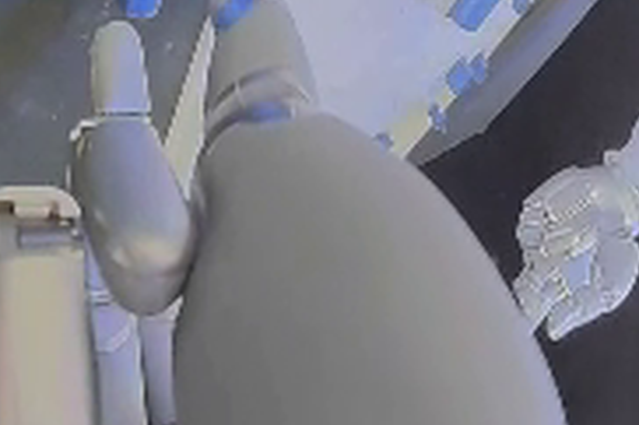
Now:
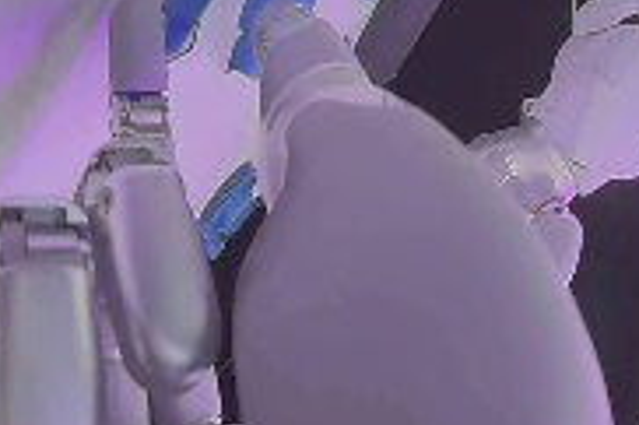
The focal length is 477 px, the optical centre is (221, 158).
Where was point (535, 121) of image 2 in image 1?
[615, 164]
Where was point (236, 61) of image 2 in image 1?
[456, 10]
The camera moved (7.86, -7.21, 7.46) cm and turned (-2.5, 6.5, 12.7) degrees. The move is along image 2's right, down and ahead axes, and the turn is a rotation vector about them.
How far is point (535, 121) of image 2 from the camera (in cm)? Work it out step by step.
Match in image 1: (615, 164)
Lens distortion: too large to triangulate
Depth ≈ 32.8 cm
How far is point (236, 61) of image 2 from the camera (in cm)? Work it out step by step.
Match in image 1: (456, 10)
Lens distortion: too large to triangulate
Depth ≈ 17.8 cm
